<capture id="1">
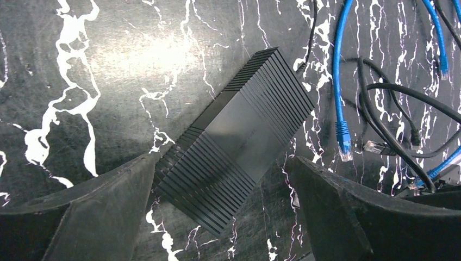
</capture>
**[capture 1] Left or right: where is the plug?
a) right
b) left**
a

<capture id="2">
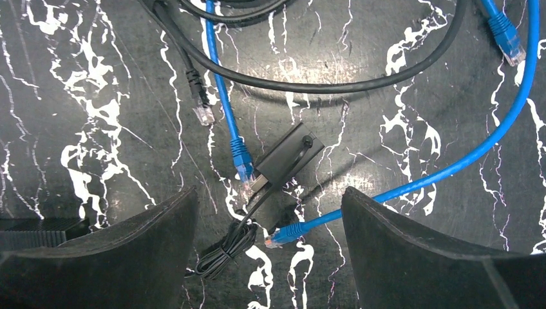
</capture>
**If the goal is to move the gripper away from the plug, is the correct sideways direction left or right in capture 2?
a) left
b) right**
a

